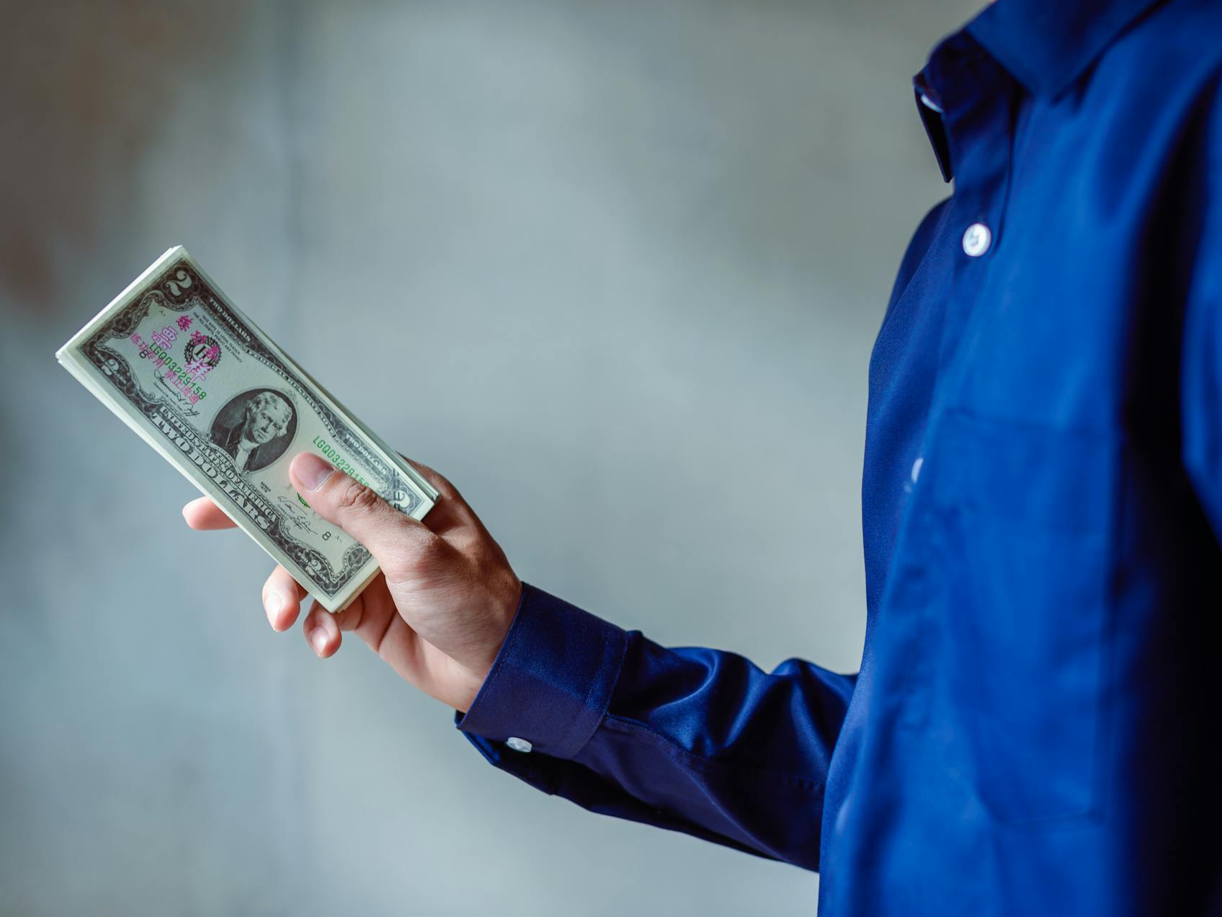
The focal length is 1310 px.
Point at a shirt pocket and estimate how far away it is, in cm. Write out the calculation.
Pixel: (1025, 604)
Edges: (1014, 422), (1037, 820)
Size in the image = √((1037 − 1014)² + (820 − 422)²) = 399 px
Physical size ≈ 12.1 cm
Distance = focal length × physical size / size in the image = 1310 × 12.1 / 399 = 39.7 cm
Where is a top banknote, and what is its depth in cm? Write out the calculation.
Pixel: (238, 419)
Edges: (114, 300), (377, 563)
Size in the image = √((377 − 114)² + (563 − 300)²) = 372 px
Physical size ≈ 17.2 cm
Distance = focal length × physical size / size in the image = 1310 × 17.2 / 372 = 60.6 cm
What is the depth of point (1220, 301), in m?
0.36
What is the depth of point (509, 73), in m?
0.80
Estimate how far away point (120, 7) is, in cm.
73.0
